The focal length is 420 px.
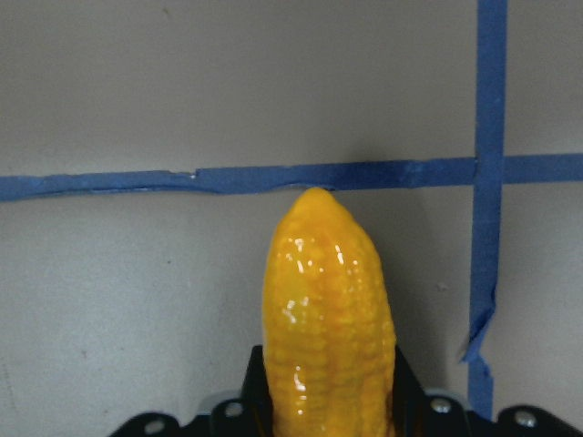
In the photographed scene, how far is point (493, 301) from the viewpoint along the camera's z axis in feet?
0.53

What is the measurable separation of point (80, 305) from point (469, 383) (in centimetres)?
15.8

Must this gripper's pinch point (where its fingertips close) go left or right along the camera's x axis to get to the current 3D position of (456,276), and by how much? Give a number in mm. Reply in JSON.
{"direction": "right", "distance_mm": 50}

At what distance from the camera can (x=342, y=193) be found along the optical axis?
157 millimetres

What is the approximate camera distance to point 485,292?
0.528 feet

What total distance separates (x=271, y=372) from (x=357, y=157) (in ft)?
0.26

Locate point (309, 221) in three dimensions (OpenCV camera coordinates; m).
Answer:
(0.004, 0.002, 0.133)

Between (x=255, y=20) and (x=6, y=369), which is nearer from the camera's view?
(x=255, y=20)

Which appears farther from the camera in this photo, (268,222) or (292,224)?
(268,222)

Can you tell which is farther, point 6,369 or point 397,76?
point 6,369

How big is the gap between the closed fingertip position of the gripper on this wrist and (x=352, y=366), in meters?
0.04

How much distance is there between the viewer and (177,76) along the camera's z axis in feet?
0.50

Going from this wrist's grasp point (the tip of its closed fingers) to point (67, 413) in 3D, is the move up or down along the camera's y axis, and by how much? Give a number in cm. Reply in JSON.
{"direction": "down", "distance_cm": 2.3}

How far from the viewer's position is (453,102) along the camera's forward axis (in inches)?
5.90

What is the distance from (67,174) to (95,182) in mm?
11

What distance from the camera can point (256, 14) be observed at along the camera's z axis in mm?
147

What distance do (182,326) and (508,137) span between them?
0.467ft

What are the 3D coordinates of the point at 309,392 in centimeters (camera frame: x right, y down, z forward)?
(0.4, 5.3, 12.5)

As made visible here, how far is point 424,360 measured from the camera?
0.17 metres

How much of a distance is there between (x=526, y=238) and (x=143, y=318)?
15.1 cm

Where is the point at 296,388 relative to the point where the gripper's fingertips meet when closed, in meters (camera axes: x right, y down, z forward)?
(-0.011, -0.009, -0.034)

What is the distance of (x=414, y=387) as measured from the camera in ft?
0.41

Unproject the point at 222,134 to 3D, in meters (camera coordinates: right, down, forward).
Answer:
(-0.027, -0.030, 0.154)

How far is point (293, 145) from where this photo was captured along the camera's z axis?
0.506 feet
